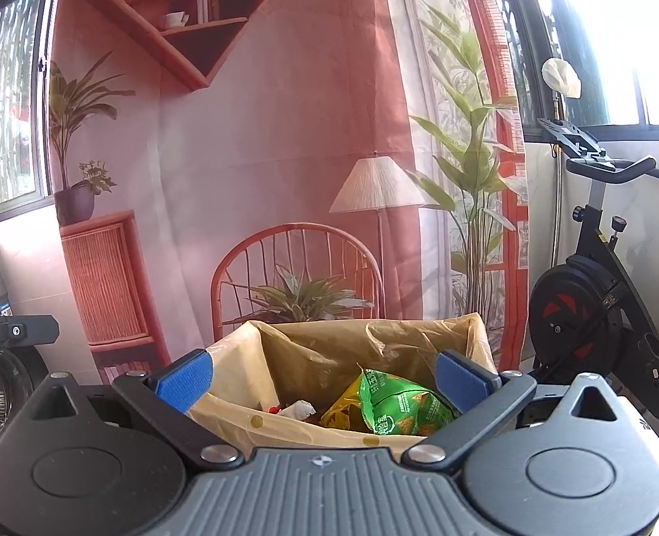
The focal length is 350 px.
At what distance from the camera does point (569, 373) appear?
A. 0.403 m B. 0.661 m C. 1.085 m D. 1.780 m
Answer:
C
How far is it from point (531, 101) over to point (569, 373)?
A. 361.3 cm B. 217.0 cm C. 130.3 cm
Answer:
C
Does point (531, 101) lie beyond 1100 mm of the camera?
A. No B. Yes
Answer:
B
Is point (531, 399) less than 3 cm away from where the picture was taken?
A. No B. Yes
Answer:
A
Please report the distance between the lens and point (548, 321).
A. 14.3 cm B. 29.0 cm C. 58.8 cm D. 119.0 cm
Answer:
D
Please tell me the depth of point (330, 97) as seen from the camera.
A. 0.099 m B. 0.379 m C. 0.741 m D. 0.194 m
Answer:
C
